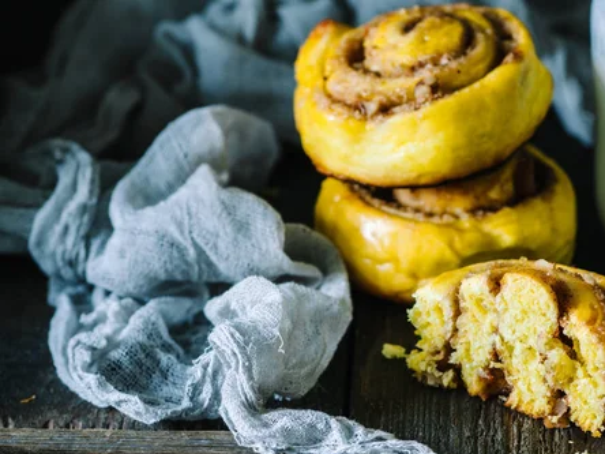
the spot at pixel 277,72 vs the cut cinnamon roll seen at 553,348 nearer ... cut cinnamon roll seen at 553,348
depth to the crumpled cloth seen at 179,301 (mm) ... 574
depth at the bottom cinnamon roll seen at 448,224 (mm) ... 558
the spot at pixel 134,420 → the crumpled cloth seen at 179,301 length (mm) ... 53
